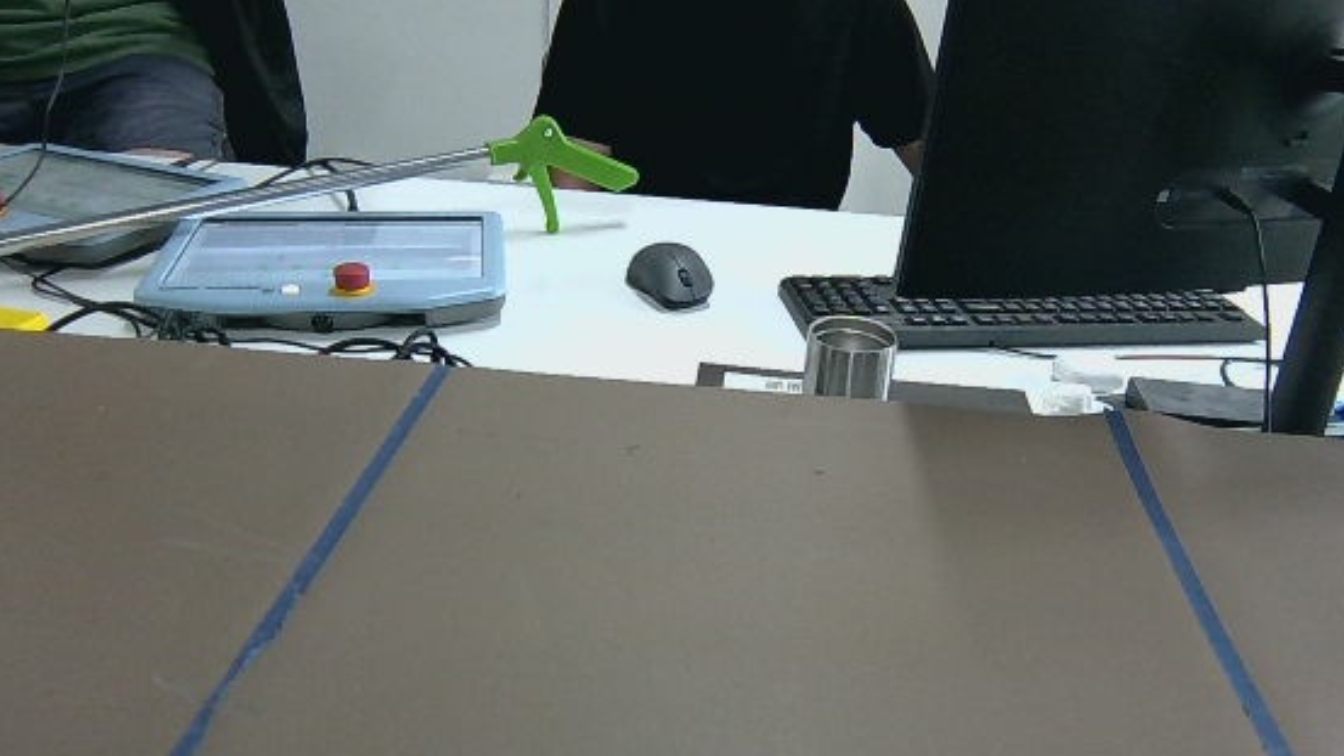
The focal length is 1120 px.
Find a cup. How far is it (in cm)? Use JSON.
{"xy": [849, 351], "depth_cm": 69.5}
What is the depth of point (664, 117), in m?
1.423
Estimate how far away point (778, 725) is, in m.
0.424
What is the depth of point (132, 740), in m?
0.393
